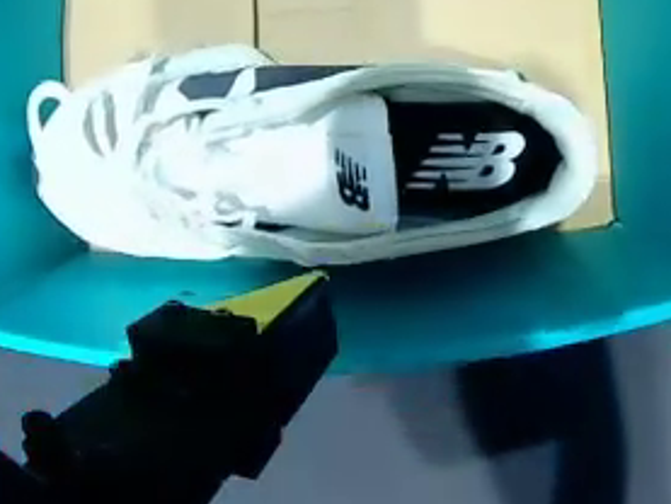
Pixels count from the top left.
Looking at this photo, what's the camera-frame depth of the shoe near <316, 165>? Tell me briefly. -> Roughly 8.0 inches from the viewpoint.
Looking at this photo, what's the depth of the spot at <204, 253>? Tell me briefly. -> Roughly 10.6 inches from the viewpoint.
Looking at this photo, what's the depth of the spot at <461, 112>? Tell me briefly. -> Roughly 9.3 inches from the viewpoint.
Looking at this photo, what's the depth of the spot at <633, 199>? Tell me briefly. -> Roughly 10.4 inches from the viewpoint.
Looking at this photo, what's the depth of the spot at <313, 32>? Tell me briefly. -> Roughly 10.9 inches from the viewpoint.
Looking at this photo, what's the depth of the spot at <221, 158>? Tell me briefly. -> Roughly 8.4 inches from the viewpoint.
